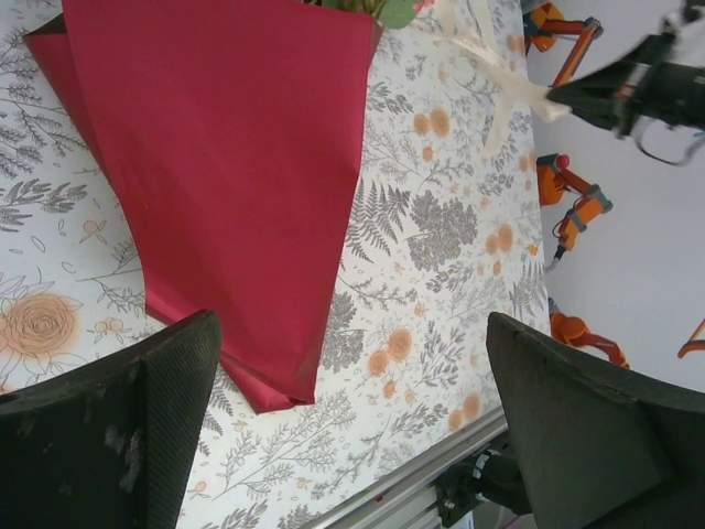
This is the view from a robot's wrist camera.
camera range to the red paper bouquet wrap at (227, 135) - 13.7 inches
